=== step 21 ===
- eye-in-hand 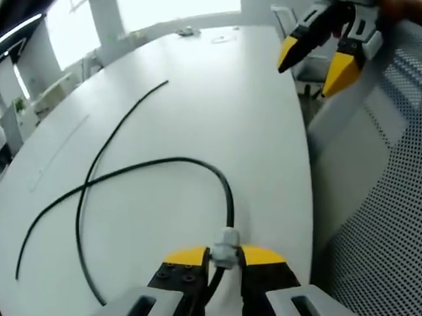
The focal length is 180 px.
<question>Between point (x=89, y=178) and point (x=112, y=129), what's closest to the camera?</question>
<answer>Point (x=89, y=178).</answer>
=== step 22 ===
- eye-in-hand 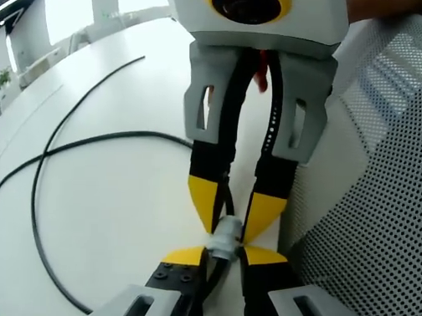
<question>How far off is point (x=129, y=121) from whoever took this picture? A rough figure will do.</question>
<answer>~0.22 m.</answer>
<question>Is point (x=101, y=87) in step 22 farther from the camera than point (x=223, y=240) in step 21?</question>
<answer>Yes.</answer>
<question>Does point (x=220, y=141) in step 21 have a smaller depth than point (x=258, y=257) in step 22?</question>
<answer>No.</answer>
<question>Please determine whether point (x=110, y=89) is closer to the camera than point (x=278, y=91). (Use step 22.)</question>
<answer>No.</answer>
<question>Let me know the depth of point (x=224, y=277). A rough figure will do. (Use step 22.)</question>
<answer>~0.11 m.</answer>
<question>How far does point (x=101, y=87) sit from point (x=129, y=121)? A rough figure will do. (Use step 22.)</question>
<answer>~0.18 m.</answer>
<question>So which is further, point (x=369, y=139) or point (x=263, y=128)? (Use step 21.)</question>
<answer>Point (x=263, y=128).</answer>
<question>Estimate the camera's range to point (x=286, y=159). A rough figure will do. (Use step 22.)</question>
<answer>~0.09 m.</answer>
